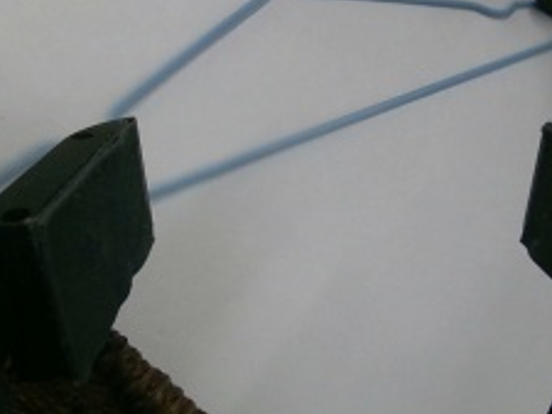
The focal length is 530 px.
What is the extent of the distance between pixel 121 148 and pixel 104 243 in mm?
18

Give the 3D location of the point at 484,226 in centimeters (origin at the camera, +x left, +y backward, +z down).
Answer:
(-10.5, -26.2, 1.0)

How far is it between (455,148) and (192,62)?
0.486 ft

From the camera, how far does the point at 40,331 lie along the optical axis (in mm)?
79

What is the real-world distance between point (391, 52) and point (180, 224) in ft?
0.547

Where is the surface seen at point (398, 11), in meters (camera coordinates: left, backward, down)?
(-0.078, -0.332, -0.124)

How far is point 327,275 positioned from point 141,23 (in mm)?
171

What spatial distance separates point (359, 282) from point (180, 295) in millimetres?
78

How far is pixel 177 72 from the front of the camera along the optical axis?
0.279 meters

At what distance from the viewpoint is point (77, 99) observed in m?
0.261

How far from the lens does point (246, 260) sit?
0.234 metres

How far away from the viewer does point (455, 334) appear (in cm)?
23.1

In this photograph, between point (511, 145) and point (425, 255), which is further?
point (511, 145)

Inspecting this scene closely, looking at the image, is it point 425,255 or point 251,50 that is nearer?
point 425,255

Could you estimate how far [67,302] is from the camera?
79 mm

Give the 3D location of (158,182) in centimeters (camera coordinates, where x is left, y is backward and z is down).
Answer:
(5.3, -24.6, -1.1)

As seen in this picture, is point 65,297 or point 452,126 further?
point 452,126

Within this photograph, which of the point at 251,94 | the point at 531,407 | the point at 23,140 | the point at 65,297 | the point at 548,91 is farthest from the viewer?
the point at 548,91

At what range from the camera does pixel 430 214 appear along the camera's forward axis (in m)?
0.261

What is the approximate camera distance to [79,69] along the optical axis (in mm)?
270

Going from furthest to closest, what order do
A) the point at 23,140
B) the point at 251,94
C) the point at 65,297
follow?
the point at 251,94, the point at 23,140, the point at 65,297

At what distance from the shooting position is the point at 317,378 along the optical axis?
21.3cm

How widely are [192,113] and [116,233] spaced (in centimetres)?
18.0
